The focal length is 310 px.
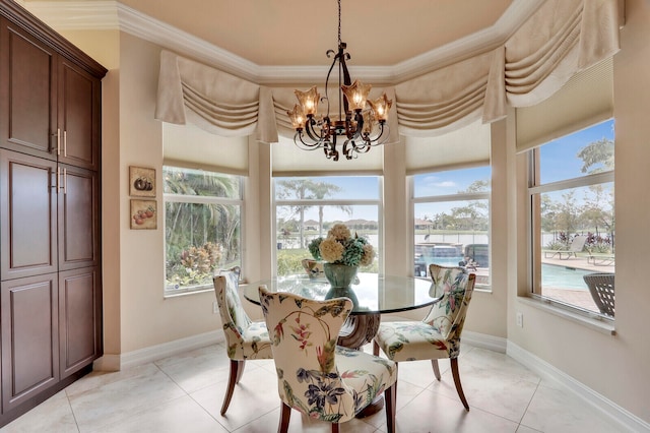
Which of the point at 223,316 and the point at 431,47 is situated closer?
the point at 223,316

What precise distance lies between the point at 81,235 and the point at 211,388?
1.50 meters

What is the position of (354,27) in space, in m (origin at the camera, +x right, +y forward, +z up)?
(0.26, 2.67, 1.63)

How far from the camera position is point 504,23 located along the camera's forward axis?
2559 mm

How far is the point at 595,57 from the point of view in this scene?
1.68 meters

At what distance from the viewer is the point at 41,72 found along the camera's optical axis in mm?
2012

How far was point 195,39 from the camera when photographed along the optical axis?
2.83m

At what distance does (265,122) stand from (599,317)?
313 centimetres

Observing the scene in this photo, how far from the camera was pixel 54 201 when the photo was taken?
6.90ft

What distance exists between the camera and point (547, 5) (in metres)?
2.09

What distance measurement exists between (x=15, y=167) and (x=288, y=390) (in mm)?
2060

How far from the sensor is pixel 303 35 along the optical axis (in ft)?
9.06

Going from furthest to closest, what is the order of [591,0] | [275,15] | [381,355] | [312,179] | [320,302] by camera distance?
[312,179]
[381,355]
[275,15]
[591,0]
[320,302]

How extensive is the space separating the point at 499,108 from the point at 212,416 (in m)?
3.02

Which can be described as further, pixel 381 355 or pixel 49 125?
pixel 381 355

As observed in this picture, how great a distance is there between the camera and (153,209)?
2.68 meters

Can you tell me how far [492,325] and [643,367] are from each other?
126cm

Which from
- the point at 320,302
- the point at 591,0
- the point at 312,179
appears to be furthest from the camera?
the point at 312,179

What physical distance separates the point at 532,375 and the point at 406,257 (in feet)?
4.76

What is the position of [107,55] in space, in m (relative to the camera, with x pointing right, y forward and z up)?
(-1.77, 2.50, 1.31)

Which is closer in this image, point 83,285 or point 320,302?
point 320,302

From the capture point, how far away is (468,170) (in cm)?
309

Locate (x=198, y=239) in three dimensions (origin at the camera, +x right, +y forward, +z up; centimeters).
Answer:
(-126, 308, -23)
